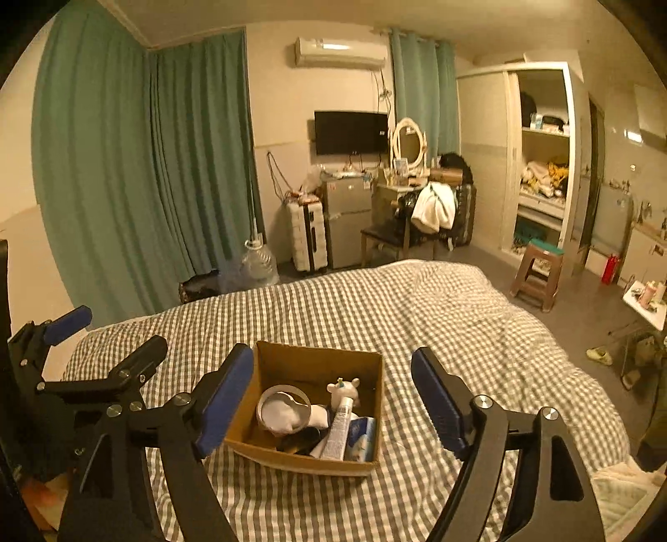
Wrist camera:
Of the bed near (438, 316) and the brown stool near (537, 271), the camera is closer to the bed.
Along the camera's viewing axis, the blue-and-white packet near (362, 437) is 30.4 centimeters out.
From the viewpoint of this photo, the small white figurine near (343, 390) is 39.1 centimeters away.
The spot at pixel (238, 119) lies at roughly 188.6 centimeters from the camera.
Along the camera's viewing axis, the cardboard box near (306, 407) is 38.0 centimeters out.
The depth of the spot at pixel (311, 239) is 210.6 centimeters.
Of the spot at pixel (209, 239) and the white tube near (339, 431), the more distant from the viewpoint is the spot at pixel (209, 239).
